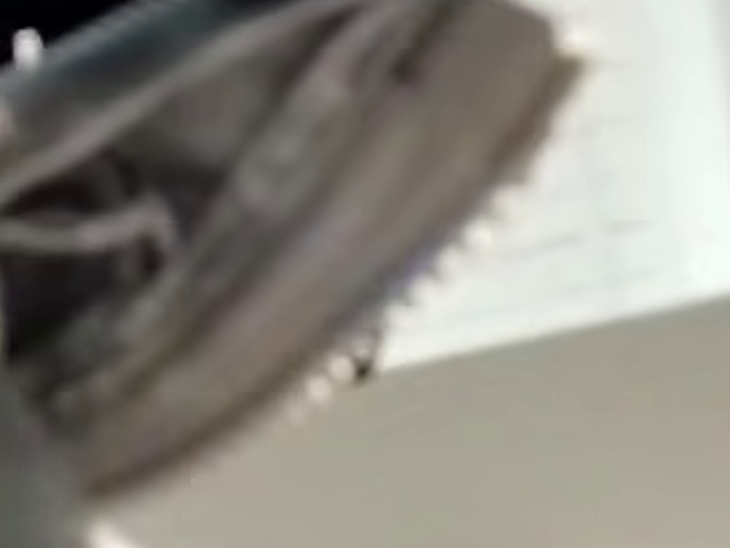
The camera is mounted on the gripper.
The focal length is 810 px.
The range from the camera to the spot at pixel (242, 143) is 0.075 meters.
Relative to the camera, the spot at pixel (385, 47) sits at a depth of 0.074 meters.
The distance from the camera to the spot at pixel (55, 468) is 0.072 meters.
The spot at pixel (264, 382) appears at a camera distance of 0.084 meters.
